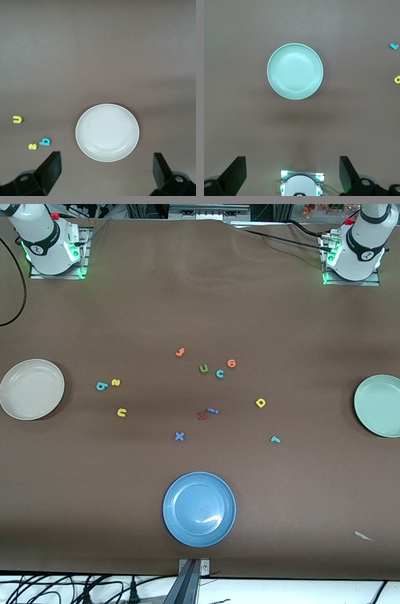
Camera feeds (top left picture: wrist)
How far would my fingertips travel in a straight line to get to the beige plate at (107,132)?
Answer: 35.5cm in a straight line.
